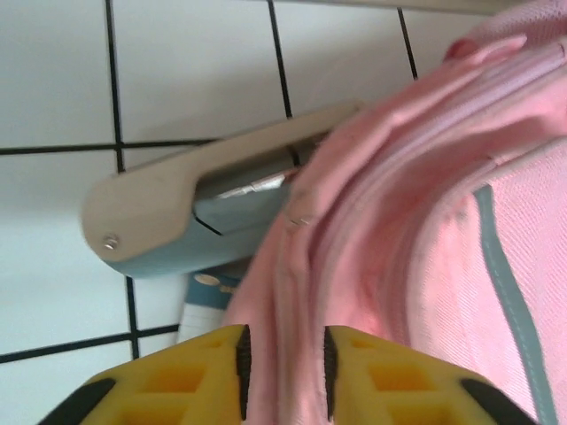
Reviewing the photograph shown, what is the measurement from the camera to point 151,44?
0.21 meters

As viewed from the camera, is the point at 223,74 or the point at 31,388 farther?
the point at 223,74

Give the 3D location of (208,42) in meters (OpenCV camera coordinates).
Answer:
(-0.045, -0.107, 0.216)

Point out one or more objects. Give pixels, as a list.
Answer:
- stapler (177, 212)

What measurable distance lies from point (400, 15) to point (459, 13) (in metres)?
0.06

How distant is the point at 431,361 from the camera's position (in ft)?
0.23

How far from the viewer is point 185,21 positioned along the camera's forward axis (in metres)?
0.21

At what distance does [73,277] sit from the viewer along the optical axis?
17.3cm

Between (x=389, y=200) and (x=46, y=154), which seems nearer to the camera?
(x=389, y=200)

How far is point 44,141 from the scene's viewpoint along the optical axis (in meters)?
0.18

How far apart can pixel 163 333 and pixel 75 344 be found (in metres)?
0.04

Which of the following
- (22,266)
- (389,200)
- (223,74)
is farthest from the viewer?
(223,74)

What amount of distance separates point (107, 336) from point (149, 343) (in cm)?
2.0

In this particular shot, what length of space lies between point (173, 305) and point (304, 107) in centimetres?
14.2

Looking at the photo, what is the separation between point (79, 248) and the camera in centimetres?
17.6

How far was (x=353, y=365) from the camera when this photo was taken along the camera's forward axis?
0.07 m

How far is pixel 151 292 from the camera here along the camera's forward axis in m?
0.18

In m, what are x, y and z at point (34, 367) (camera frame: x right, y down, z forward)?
(-0.115, 0.071, 0.162)
